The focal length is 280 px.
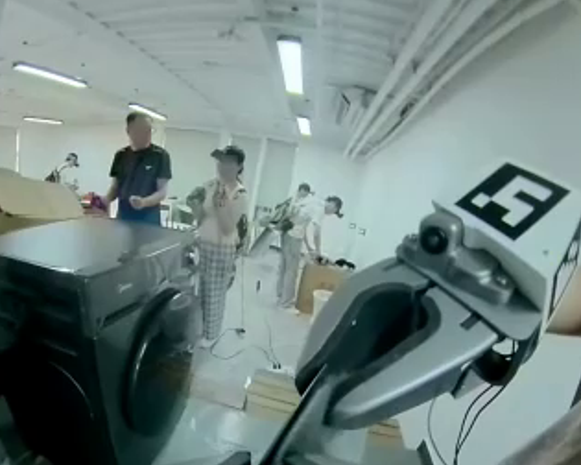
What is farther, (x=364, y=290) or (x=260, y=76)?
(x=260, y=76)

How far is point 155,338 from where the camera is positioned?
67.4 centimetres

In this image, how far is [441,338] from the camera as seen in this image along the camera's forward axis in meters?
0.127

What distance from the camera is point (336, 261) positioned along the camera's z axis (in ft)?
11.186

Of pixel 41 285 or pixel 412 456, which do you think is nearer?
pixel 41 285

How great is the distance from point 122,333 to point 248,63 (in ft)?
11.653

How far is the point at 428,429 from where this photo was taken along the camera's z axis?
1.144 metres

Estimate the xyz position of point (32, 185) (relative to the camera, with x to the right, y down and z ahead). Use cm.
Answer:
(-117.7, -30.9, 104.1)

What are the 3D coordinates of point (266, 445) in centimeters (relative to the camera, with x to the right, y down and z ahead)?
(-9.0, 93.6, 99.3)

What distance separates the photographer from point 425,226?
162 mm

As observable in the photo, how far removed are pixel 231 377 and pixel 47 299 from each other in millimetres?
1618

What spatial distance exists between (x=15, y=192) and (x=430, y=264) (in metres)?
1.452

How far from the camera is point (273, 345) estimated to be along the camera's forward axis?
2374 millimetres

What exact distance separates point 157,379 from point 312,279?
2618mm

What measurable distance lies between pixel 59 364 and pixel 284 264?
9.525 feet

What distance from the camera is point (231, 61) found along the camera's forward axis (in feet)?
10.804

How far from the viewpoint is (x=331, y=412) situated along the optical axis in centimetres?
11.3

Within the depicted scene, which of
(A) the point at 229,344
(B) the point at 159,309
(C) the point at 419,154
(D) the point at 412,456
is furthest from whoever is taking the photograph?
(C) the point at 419,154

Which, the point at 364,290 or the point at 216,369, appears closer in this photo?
the point at 364,290

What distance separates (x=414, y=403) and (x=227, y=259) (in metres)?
2.054

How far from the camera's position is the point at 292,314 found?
315.8cm

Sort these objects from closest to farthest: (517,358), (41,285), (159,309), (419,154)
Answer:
(517,358), (41,285), (159,309), (419,154)

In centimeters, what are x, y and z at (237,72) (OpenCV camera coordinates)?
(-63.8, -211.3, 360.6)
